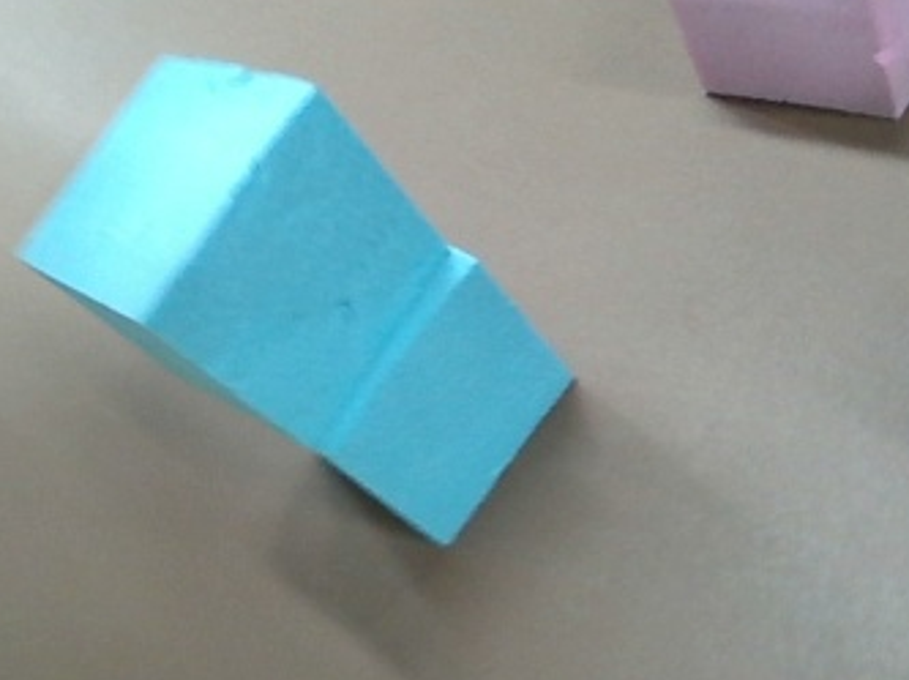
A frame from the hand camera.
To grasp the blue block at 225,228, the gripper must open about 2.4 inches.
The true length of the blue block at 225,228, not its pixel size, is 5.3 inches.
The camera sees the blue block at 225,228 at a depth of 8.5 inches.
